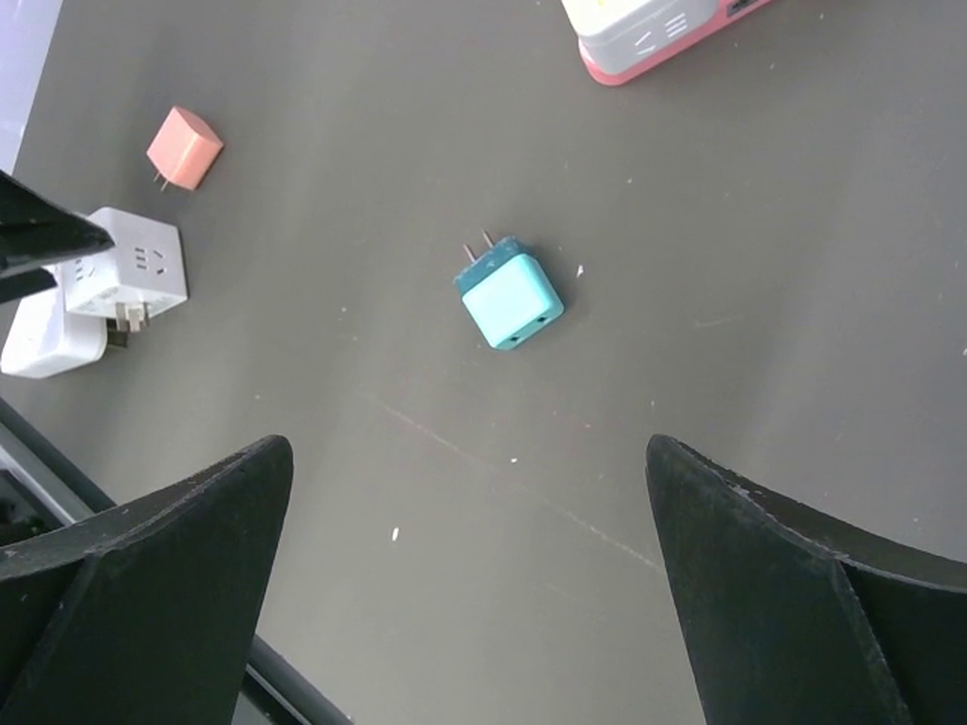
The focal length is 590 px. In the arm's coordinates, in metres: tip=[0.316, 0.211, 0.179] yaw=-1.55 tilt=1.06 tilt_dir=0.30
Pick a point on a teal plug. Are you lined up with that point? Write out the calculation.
Teal plug: pixel (511, 301)
Where the gripper would land if it went straight down: (617, 445)
Gap right in the image: about -0.046 m
Gap up in the image: about 0.072 m
Image right, in the arm's axes = (cos(yaw), sin(yaw)) = (cos(-1.55), sin(-1.55)) = (0.021, -1.000)
Image up, in the arm's axes = (-sin(yaw), cos(yaw)) = (1.000, 0.021)
Move = gap right * image right + gap up * image up = -0.046 * (0.021, -1.000) + 0.072 * (1.000, 0.021) = (0.071, 0.048) m
Goal = tip + move = (0.316, 0.211) + (0.071, 0.048) = (0.387, 0.259) m
Length of the move = sqrt(0.071^2 + 0.048^2) = 0.086 m
Lined up (within 0.02 m)? 0.086 >= 0.02, so no
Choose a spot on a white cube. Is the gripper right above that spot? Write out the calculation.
White cube: pixel (139, 272)
Where the gripper would land if it went straight down: (617, 445)
Gap right in the image: about -0.323 m
Gap up in the image: about 0.119 m
Image right, in the arm's axes = (cos(yaw), sin(yaw)) = (cos(-1.55), sin(-1.55)) = (0.021, -1.000)
Image up, in the arm's axes = (-sin(yaw), cos(yaw)) = (1.000, 0.021)
Move = gap right * image right + gap up * image up = -0.323 * (0.021, -1.000) + 0.119 * (1.000, 0.021) = (0.112, 0.325) m
Goal = tip + move = (0.316, 0.211) + (0.112, 0.325) = (0.428, 0.536) m
Length of the move = sqrt(0.112^2 + 0.325^2) = 0.344 m
Lined up (within 0.02 m)? 0.344 >= 0.02, so no
